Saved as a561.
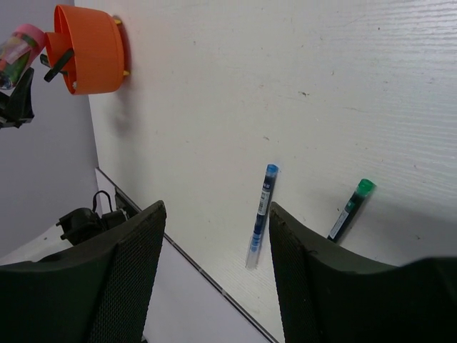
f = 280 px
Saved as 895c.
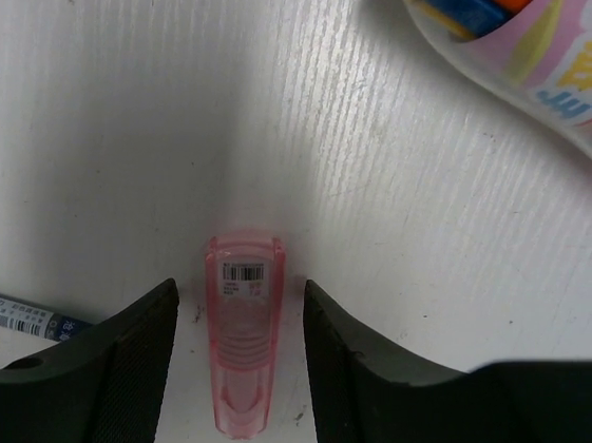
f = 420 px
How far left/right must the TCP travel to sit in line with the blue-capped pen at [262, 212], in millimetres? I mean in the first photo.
42mm to the right, approximately.
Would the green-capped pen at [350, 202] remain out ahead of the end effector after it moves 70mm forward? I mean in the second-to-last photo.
No.
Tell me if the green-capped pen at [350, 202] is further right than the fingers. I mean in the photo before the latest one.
Yes.
